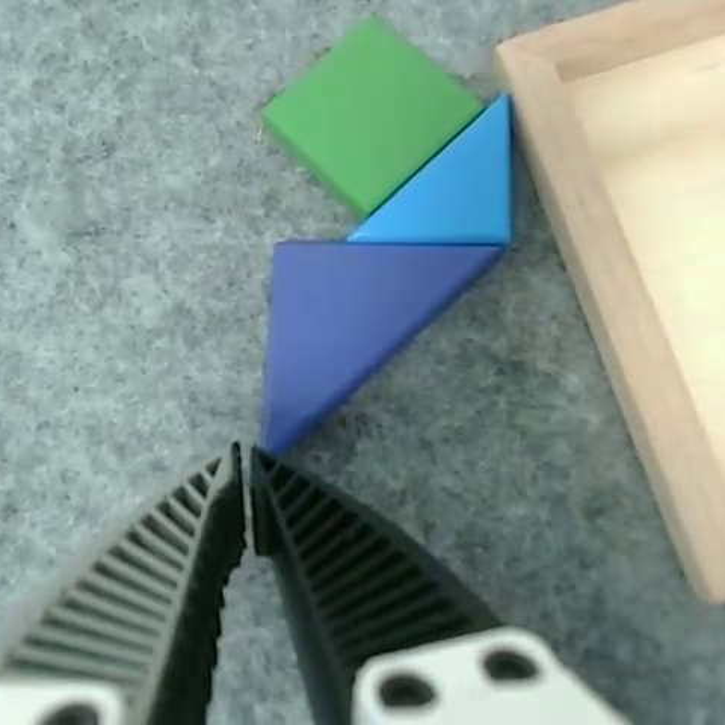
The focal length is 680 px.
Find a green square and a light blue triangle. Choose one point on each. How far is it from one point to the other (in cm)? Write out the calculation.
Green square: pixel (369, 111), depth ≈ 14.9 cm
Light blue triangle: pixel (458, 191), depth ≈ 14.2 cm
Gap in the image plane ≈ 2.6 cm
Depth gap = 14.9 − 14.2 = 0.7 cm
Straight-line distance = √(gap in the image plane² + depth gap²) = √(2.6² + 0.7²) = 2.7 cm
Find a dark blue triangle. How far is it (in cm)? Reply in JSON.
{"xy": [352, 317], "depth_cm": 13.9}
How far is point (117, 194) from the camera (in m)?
0.162
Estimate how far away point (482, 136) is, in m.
0.144
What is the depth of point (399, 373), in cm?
14.4
